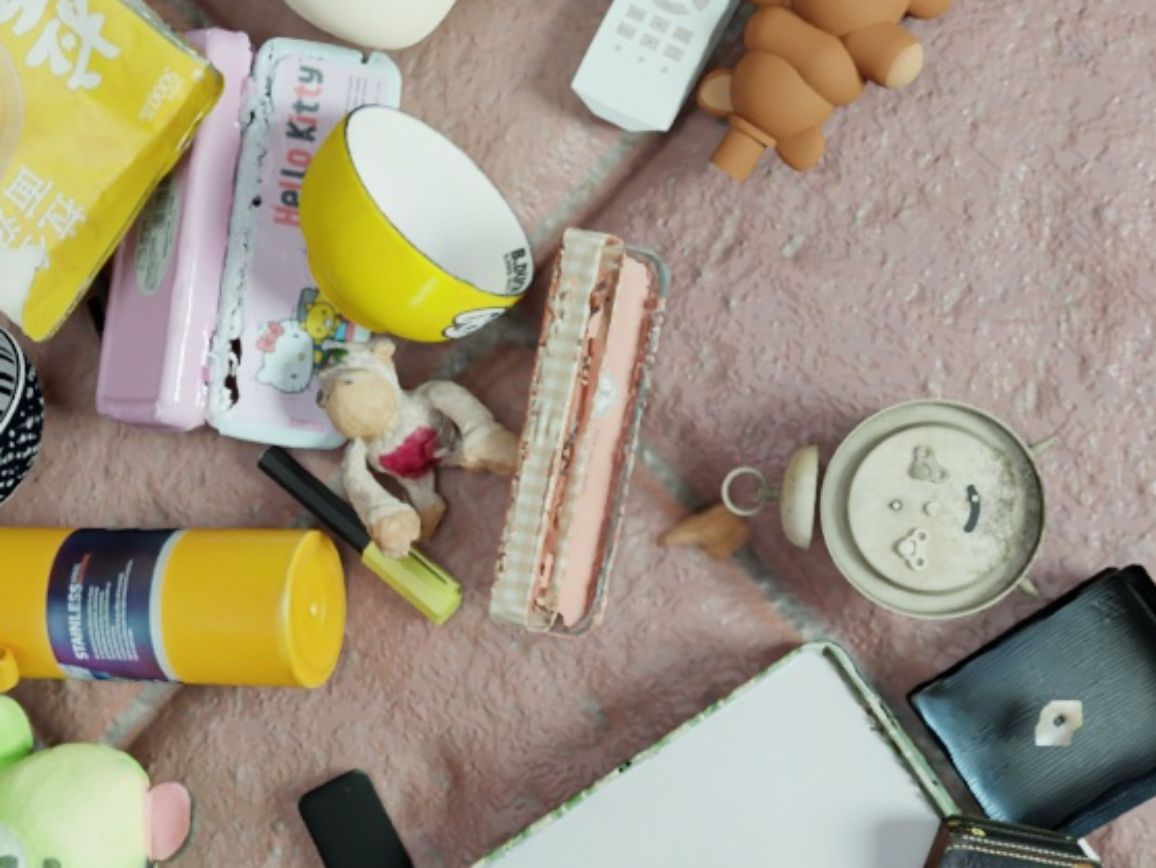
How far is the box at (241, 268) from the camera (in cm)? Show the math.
Opposite edges: (283, 37), (225, 435)
Physical size across the line of sight ≈ 19.8 cm
Size in the image = √((283 - 225)² + (435 - 37)²) = 402 px
Focal length ≈ 1900 px
Distance from the camera = focal length · physical size / size in the image = 1900 · 19.8 / 402 = 93.6 cm
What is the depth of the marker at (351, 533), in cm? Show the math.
Opposite edges: (267, 448), (455, 612)
Physical size across the line of sight ≈ 12.2 cm
Size in the image = √((455 - 267)² + (612 - 448)²) = 249 px
Distance from the camera = focal length · physical size / size in the image = 1900 · 12.2 / 249 = 93.1 cm
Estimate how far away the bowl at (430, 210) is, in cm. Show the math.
Opposite edges: (409, 113), (409, 340)
Physical size across the line of sight ≈ 10.6 cm
Size in the image = 340 - 113 = 227 px
Distance from the camera = focal length · physical size / size in the image = 1900 · 10.6 / 227 = 88.7 cm
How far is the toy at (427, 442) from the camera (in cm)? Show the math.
Opposite edges: (320, 372), (441, 520)
Physical size across the line of sight ≈ 9.0 cm
Size in the image = √((441 - 320)² + (520 - 372)²) = 191 px
Distance from the camera = focal length · physical size / size in the image = 1900 · 9.0 / 191 = 89.5 cm
